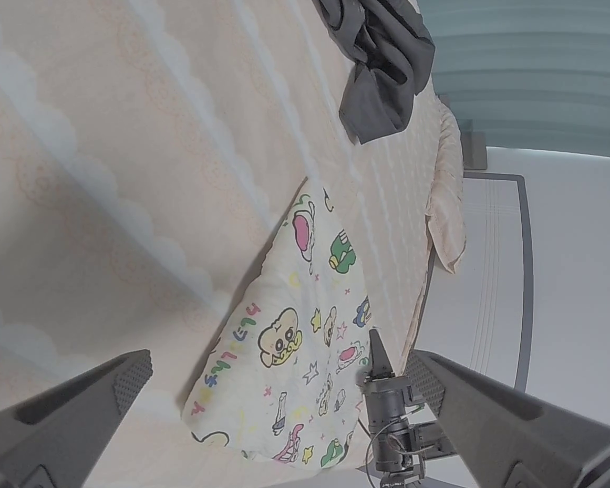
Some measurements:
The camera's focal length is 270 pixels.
[request] In this image, which is closer: the surface at x=413, y=35 or the surface at x=483, y=127?
[reply] surface at x=413, y=35
[request] how far away is the surface at x=279, y=453 from the camera in this shot
[mm] Just the number.
[reply] 205
[request] Is distance camera to the surface at x=299, y=190 smaller than 180 millimetres?
[reply] no
